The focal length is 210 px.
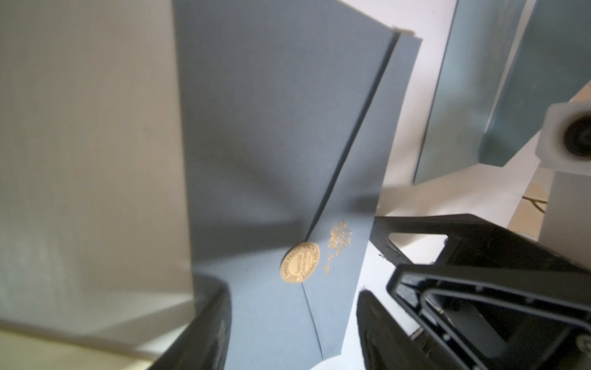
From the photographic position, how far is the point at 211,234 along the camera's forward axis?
84 millimetres

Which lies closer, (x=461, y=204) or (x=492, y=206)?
(x=461, y=204)

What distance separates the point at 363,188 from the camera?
0.412 feet

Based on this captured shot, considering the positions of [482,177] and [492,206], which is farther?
[492,206]

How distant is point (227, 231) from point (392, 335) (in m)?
0.07

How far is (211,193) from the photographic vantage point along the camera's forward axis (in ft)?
0.26

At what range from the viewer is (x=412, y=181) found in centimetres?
15.4

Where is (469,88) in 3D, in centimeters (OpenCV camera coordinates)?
(12.7, -6.5, 15.0)

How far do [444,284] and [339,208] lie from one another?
0.207ft

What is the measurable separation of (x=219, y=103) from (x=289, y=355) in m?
0.16

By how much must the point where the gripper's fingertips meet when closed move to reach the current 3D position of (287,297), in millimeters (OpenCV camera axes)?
(-5, 12, 28)

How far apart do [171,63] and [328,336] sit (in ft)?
0.64

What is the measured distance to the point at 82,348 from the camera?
0.07 m

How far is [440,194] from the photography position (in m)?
0.19

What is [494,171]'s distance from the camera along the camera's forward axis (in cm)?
25.5

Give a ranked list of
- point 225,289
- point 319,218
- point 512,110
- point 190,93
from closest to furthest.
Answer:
1. point 190,93
2. point 225,289
3. point 319,218
4. point 512,110

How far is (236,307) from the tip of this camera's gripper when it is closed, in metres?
0.03

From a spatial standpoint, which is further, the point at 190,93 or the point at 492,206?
the point at 492,206

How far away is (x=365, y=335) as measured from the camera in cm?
8.4

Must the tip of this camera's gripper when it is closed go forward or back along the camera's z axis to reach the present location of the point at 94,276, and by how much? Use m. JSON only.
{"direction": "back", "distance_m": 0.027}

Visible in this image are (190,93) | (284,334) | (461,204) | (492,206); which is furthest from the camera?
(492,206)

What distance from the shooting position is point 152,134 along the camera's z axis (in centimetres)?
6.3

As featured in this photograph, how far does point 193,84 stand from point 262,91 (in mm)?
22

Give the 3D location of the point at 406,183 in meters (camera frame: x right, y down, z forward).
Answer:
(0.082, 0.000, 0.151)

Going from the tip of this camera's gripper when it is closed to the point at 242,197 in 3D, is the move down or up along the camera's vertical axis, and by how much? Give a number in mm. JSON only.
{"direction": "up", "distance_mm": 45}

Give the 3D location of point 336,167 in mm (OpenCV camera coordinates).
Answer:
(22, -8, 107)

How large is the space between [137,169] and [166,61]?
1.23 inches
